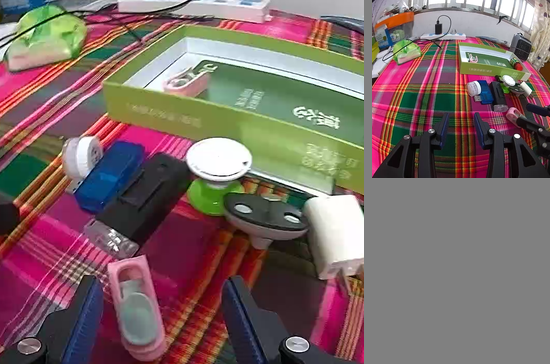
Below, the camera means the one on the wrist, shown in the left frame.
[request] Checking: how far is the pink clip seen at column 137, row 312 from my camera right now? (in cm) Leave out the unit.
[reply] 12.4
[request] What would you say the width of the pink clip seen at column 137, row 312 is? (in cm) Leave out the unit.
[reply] 1.9
